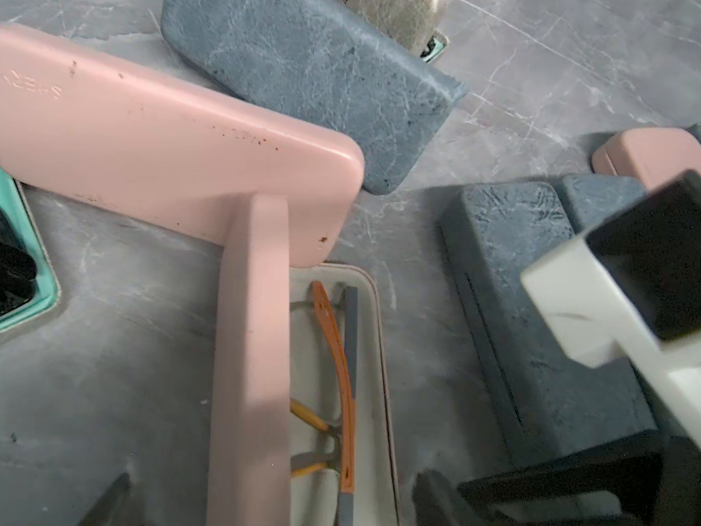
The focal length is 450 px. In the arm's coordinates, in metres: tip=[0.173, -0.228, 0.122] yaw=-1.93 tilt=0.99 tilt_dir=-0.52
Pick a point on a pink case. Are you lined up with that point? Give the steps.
Pink case: at (104, 132)
Where the gripper would land if lowered vertically: (261, 495)
Gap right in the picture ~ -0.067 m
Gap up in the picture ~ 0.127 m
Picture right, in the arm's axes = (cos(yaw), sin(yaw)) = (cos(-1.93), sin(-1.93)) = (-0.352, -0.936)
Picture up, in the arm's axes = (-sin(yaw), cos(yaw)) = (0.936, -0.352)
Move = gap right * picture right + gap up * picture up = -0.067 * (-0.352, -0.936) + 0.127 * (0.936, -0.352) = (0.142, 0.018) m
Target = tip + move = (0.173, -0.228) + (0.142, 0.018) = (0.315, -0.210) m
Length of the move = sqrt(0.142**2 + 0.018**2) = 0.143 m
Lined up (within 0.02 m)? 0.143 >= 0.02, so no
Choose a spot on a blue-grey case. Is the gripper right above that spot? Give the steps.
Blue-grey case: at (257, 28)
Where the gripper would land if lowered vertically: (261, 495)
Gap right in the picture ~ -0.004 m
Gap up in the picture ~ 0.196 m
Picture right, in the arm's axes = (cos(yaw), sin(yaw)) = (cos(-1.93), sin(-1.93)) = (-0.352, -0.936)
Picture up, in the arm's axes = (-sin(yaw), cos(yaw)) = (0.936, -0.352)
Move = gap right * picture right + gap up * picture up = -0.004 * (-0.352, -0.936) + 0.196 * (0.936, -0.352) = (0.185, -0.065) m
Target = tip + move = (0.173, -0.228) + (0.185, -0.065) = (0.358, -0.293) m
Length of the move = sqrt(0.185**2 + (-0.065)**2) = 0.196 m
Lined up (within 0.02 m)? 0.196 >= 0.02, so no
